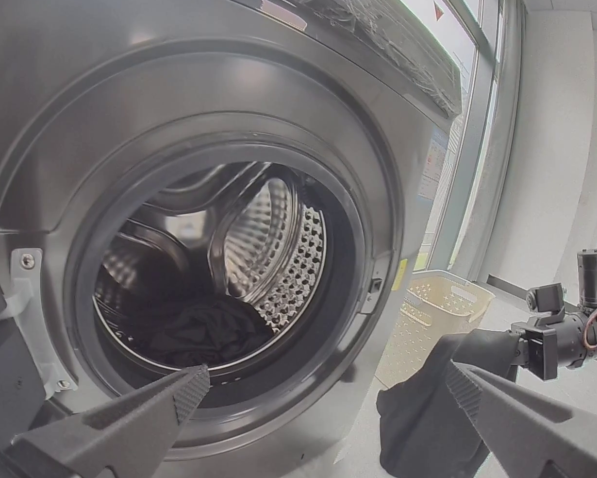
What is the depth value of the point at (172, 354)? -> Estimated at 32.7 cm.
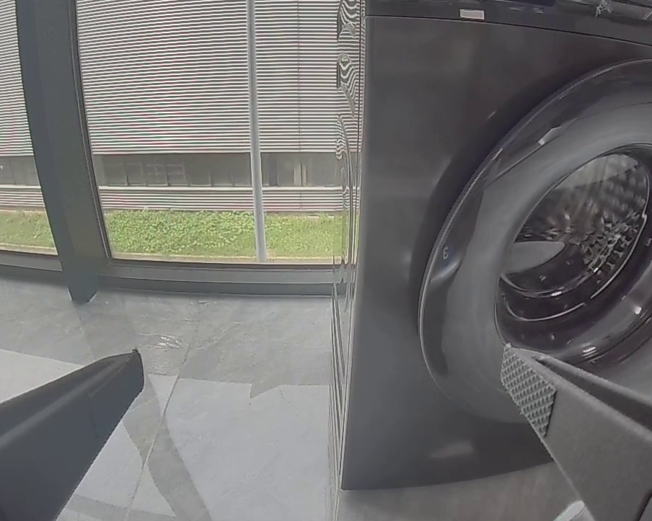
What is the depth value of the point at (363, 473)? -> Estimated at 58.6 cm.
